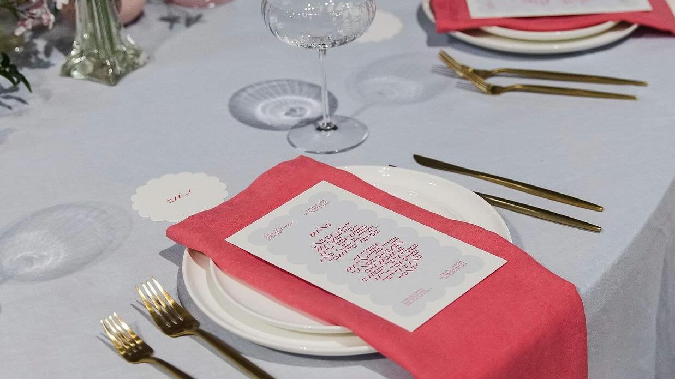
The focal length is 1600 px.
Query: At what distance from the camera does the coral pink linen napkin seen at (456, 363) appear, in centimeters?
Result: 117.6 centimeters
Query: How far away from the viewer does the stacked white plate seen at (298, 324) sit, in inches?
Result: 47.7 inches
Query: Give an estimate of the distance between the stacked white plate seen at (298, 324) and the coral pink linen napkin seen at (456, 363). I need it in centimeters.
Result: 12.6 centimeters
